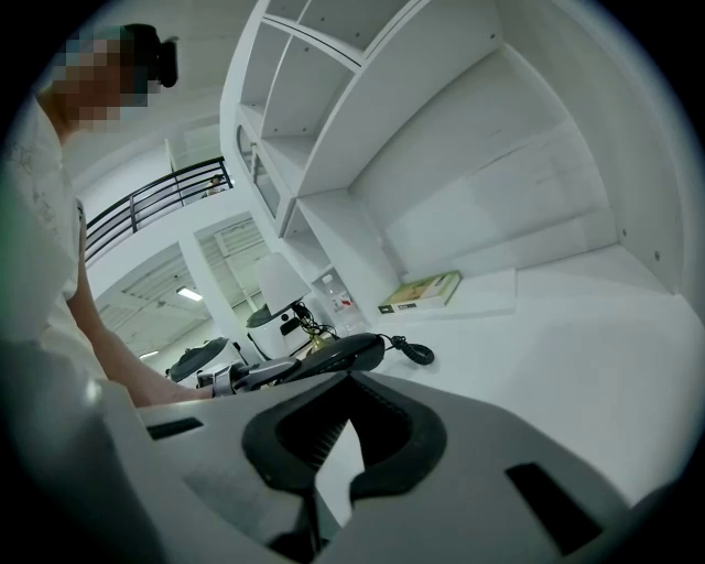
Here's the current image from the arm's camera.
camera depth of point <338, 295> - 486 mm.
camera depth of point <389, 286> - 579 mm.
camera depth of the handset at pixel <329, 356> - 220 mm.
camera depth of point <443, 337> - 280 mm.
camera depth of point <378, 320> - 524 mm.
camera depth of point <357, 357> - 226 mm.
